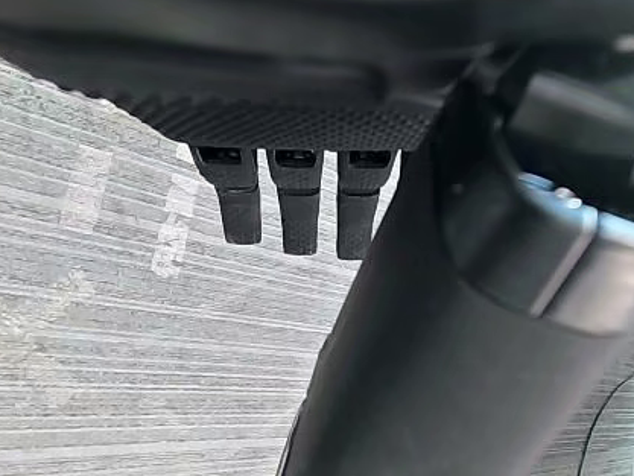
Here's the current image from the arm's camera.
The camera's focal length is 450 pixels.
- For pixel (x=207, y=397) and pixel (x=370, y=283), which is farther from the camera?
- Pixel (x=207, y=397)
- Is pixel (x=184, y=358) less than 0.92 m away from where the picture was taken? Answer yes or no.
- Yes
- In this picture, how far from the camera is pixel (x=134, y=350) in metres?
- 0.582 m
- what is distance of pixel (x=332, y=380) to the camera
I need it in metres.
- 0.059 m
- From this vantage point, how far off is pixel (x=95, y=402) in metres?
- 0.556 m
- Tell me if pixel (x=207, y=446) is nearer to the camera than 0.93 m. Answer yes or no.
- Yes
